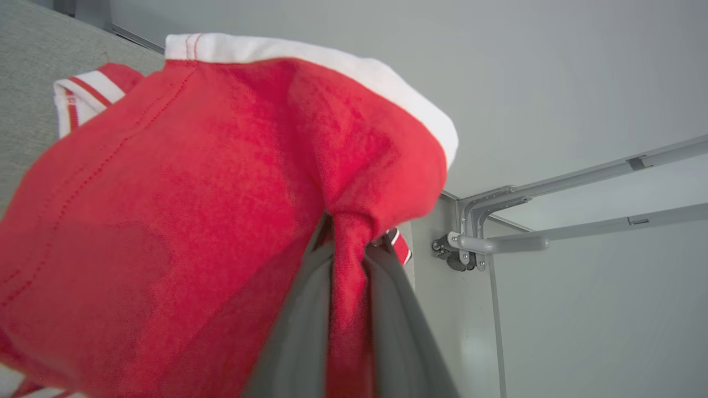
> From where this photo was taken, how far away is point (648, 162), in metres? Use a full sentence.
Looking through the camera, point (648, 162) is about 0.58m away.
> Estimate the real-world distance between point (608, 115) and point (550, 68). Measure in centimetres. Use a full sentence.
The distance separating point (608, 115) and point (550, 68) is roughly 22cm.
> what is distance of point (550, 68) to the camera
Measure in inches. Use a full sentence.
Point (550, 68) lies at roughly 18in from the camera.
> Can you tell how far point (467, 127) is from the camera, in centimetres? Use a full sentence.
The z-distance from the camera to point (467, 127) is 60cm.
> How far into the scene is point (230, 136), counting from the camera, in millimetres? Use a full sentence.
Point (230, 136) sits 139mm from the camera.
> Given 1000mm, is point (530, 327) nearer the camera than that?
Yes
